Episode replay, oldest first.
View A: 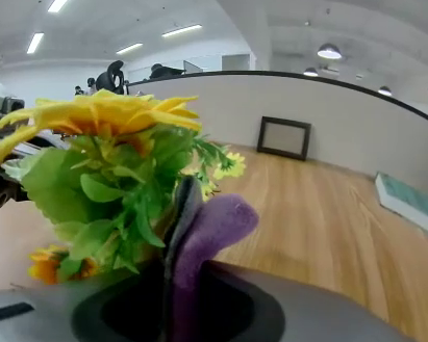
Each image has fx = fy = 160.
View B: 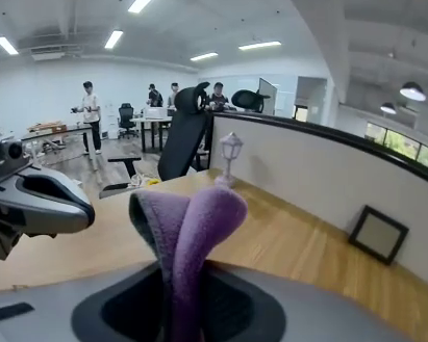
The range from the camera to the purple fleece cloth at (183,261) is 0.08m.
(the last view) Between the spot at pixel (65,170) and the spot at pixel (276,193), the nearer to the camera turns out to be the spot at pixel (276,193).
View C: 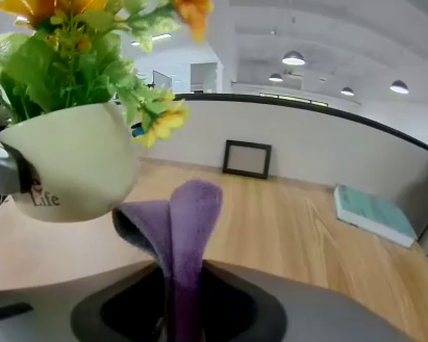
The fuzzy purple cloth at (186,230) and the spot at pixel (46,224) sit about 0.36m from each other.
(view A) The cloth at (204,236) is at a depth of 0.09m.
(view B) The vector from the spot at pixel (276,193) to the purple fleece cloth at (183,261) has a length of 0.53m.
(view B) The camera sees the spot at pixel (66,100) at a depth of 3.25m.
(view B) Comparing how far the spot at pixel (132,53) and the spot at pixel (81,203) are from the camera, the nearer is the spot at pixel (81,203).
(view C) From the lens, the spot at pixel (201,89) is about 4.56m away.
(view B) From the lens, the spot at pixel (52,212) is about 0.08m away.
